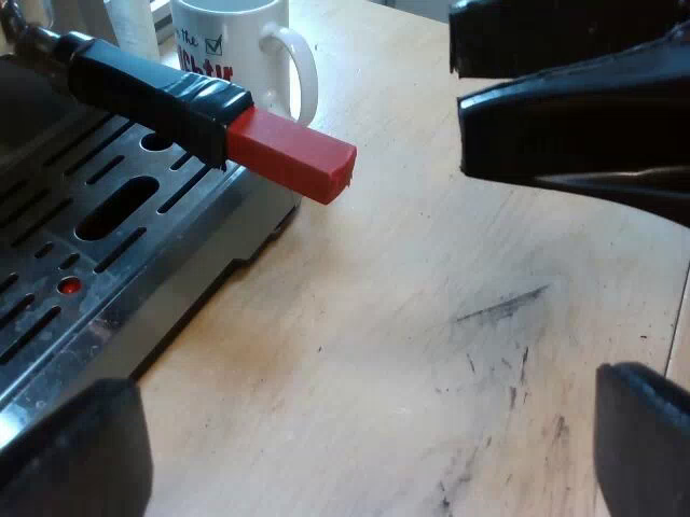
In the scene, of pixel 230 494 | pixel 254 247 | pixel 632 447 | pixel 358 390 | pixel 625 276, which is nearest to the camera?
pixel 632 447

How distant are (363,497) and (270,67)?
0.303 metres

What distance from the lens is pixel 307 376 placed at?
13.92 inches

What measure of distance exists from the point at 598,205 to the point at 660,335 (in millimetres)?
115

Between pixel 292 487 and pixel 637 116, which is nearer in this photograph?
pixel 637 116

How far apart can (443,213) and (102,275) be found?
228mm

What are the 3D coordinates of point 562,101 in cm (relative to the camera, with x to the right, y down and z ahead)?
(5.1, -4.3, 16.2)

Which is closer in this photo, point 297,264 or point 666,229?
point 297,264

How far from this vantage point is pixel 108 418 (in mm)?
102

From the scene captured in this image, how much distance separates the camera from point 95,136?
390 mm

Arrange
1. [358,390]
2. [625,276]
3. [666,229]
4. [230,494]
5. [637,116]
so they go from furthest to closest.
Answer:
1. [666,229]
2. [625,276]
3. [358,390]
4. [230,494]
5. [637,116]

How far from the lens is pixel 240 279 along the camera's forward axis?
0.397 metres

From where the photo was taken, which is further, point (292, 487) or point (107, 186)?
point (107, 186)

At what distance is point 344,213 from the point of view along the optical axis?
44.3 centimetres

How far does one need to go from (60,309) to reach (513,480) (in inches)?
9.05

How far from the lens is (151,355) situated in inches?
14.02

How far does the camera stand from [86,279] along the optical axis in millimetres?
317

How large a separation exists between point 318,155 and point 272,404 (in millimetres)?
154

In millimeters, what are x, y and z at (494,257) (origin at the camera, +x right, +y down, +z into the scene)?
(91, -11, 423)

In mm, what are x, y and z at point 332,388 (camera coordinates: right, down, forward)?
(-11, 61, 349)

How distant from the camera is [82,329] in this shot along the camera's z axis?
29.8 cm

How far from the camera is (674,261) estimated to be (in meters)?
0.429

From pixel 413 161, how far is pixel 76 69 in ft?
0.896
